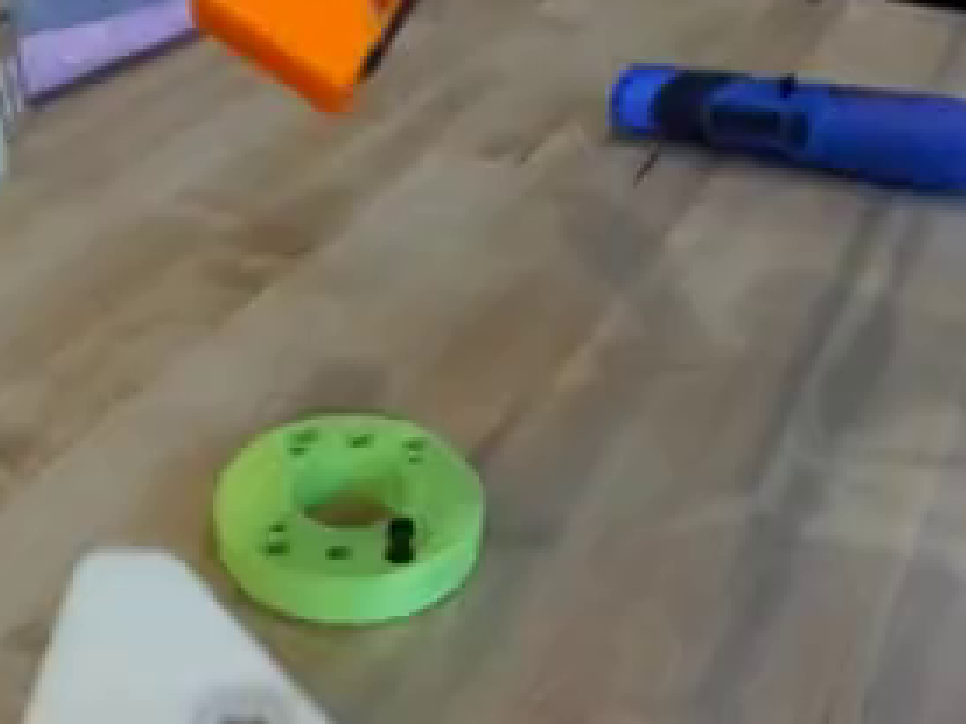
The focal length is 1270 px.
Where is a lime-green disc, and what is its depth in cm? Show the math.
Pixel: (351, 498)
Opposite edges: (215, 521), (481, 521)
Size in pixels = 481 - 215 = 266 px
Physical size ≈ 8.7 cm
Distance from the camera = focal length * physical size / size in pixels = 1270 * 8.7 / 266 = 41.5 cm
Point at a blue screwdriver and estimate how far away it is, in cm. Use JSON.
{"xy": [887, 138], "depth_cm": 64.8}
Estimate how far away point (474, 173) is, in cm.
67.1
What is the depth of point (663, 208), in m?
0.644
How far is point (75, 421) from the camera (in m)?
0.491
